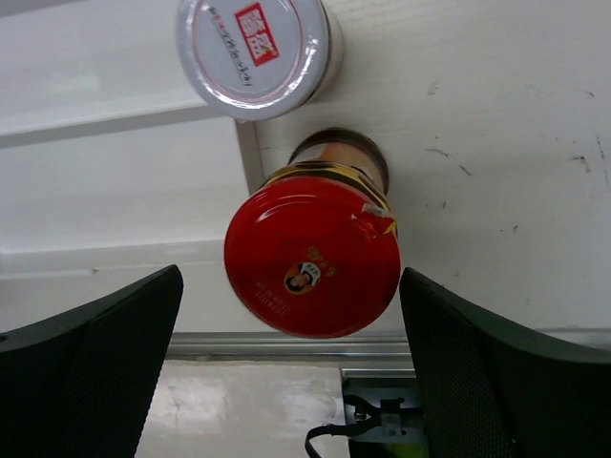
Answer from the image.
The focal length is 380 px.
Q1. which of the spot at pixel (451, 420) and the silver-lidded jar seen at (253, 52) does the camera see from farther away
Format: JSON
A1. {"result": "silver-lidded jar seen at (253, 52)"}

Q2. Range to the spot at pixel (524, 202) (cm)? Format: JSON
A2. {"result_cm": 24.4}

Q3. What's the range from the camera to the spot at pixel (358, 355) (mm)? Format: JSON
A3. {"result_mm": 321}

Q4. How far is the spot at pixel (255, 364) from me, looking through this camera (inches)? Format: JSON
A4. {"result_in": 13.2}

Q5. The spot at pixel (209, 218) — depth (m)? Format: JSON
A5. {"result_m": 0.281}

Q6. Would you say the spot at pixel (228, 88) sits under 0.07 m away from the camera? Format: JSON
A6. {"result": false}

